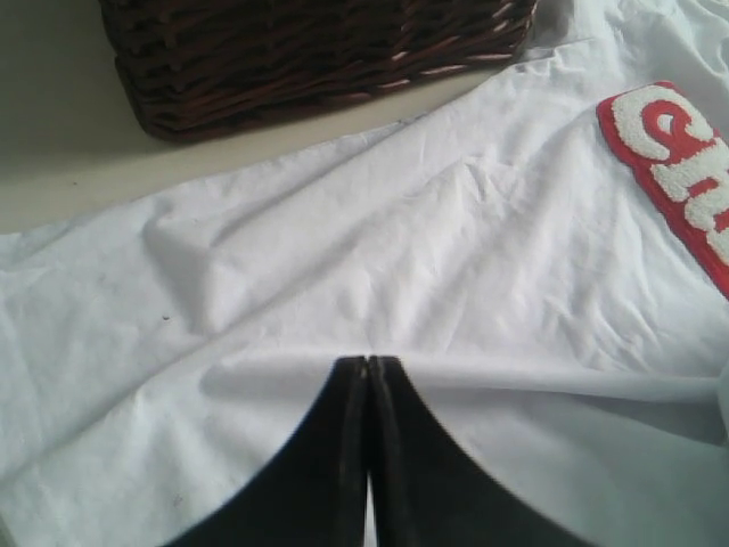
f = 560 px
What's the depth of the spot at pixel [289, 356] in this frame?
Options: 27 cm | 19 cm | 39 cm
27 cm
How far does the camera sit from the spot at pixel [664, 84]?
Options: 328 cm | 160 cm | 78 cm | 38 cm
38 cm
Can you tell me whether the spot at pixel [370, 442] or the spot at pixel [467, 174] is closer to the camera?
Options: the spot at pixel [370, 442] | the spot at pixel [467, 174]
the spot at pixel [370, 442]
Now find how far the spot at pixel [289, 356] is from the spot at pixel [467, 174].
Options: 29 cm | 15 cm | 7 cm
15 cm
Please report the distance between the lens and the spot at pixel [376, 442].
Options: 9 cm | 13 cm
9 cm
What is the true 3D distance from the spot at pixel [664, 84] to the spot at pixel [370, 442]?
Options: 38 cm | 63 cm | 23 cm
38 cm
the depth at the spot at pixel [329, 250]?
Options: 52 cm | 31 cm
31 cm
